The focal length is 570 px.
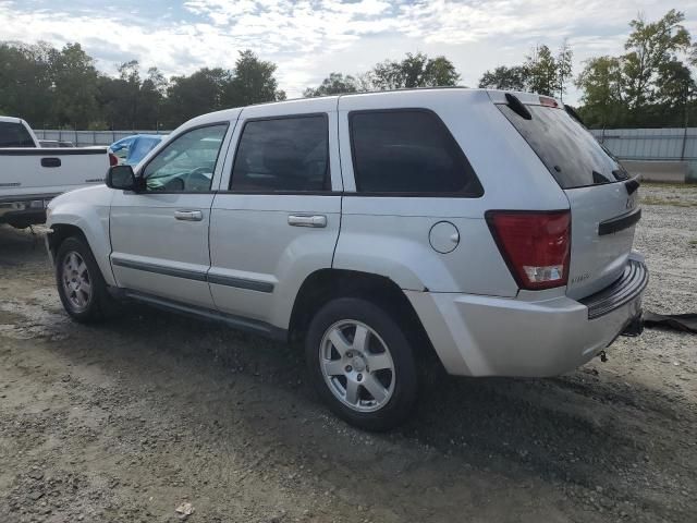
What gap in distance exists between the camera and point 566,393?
3715 millimetres

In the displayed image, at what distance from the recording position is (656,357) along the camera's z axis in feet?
14.0

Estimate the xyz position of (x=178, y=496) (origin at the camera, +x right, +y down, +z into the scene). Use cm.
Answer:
(-82, 114, 276)

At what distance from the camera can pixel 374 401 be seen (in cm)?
328

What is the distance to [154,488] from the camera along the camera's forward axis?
2.82m

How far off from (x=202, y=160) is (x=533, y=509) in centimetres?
304

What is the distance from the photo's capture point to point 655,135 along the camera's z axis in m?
25.2

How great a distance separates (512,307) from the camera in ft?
8.80

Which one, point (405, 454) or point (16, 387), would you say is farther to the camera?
point (16, 387)

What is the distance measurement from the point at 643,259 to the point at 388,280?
1.92 m

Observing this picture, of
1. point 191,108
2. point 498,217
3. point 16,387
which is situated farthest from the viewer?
point 191,108

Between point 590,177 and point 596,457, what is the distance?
58.6 inches

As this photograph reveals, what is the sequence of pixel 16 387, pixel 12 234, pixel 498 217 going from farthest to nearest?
pixel 12 234, pixel 16 387, pixel 498 217

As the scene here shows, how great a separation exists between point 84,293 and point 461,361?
368 centimetres

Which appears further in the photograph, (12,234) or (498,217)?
(12,234)

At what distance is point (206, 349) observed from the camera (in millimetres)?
4578

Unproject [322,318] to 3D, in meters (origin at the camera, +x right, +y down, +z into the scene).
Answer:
(-0.15, 0.33, 3.34)

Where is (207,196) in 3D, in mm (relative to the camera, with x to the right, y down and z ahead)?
(-964, -443, 3906)

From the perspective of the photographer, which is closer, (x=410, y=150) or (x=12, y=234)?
(x=410, y=150)

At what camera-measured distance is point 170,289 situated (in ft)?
14.0

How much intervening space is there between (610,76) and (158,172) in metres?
45.9

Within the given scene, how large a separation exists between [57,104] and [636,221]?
67.4 metres

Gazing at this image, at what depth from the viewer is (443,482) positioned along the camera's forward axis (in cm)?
285
